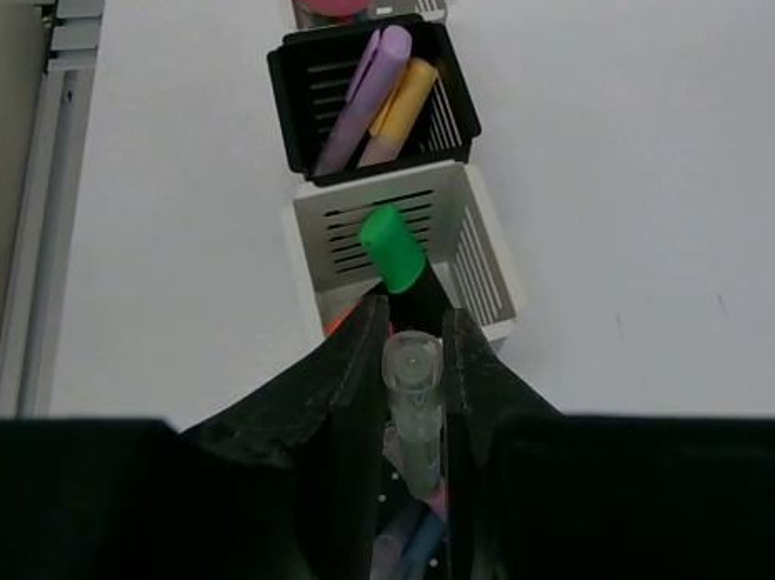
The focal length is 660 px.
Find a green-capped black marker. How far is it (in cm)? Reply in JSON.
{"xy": [394, 250], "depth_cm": 28.8}
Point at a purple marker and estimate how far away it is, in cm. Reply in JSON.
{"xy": [367, 92], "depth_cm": 32.0}
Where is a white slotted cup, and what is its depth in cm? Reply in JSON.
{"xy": [475, 267], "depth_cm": 30.4}
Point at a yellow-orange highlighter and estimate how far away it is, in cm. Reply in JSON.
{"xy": [404, 107], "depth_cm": 32.7}
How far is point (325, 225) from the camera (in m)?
0.297
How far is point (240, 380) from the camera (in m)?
0.342
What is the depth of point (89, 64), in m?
0.441
